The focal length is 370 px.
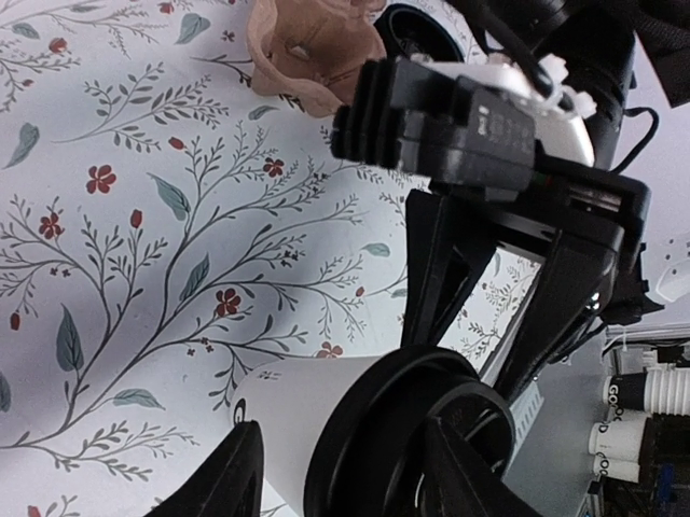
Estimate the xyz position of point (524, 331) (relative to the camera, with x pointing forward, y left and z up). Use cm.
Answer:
(11.8, -6.5, -2.8)

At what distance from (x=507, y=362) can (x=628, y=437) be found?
620mm

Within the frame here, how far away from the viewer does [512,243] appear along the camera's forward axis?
0.167m

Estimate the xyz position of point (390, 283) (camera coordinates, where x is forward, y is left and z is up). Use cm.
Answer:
(26.5, -3.5, -2.2)

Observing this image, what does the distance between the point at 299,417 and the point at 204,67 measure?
0.207 meters

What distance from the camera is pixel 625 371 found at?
2.086 feet

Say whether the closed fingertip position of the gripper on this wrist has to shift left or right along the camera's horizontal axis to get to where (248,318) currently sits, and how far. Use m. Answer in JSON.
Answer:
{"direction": "left", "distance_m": 0.052}

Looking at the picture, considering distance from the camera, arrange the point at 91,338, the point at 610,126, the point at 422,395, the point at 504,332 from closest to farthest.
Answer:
the point at 422,395 → the point at 610,126 → the point at 91,338 → the point at 504,332

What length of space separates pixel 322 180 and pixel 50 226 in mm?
169

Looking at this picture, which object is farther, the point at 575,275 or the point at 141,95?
the point at 141,95

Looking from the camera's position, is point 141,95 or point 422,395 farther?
point 141,95

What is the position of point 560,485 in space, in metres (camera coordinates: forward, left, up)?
(0.419, -0.336, -0.358)

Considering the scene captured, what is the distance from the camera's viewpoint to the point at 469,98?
0.061 metres

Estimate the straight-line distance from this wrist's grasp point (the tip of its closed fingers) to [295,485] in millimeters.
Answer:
25

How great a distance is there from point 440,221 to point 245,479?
11.6 centimetres

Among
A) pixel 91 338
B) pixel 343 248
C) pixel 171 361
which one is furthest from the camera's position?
pixel 343 248

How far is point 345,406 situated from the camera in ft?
0.313

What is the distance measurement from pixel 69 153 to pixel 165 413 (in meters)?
0.143

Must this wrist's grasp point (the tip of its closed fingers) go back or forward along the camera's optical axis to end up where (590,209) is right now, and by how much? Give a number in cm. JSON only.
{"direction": "forward", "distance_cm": 1.8}

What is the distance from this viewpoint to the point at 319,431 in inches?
3.95

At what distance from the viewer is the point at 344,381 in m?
0.112

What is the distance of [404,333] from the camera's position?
15.6 cm

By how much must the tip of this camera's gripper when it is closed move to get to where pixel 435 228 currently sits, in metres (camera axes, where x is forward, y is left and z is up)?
(0.053, -0.038, 0.062)

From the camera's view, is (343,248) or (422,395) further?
(343,248)

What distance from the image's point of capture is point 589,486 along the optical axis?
0.509m

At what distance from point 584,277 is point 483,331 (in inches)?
9.43

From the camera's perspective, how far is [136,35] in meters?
0.176
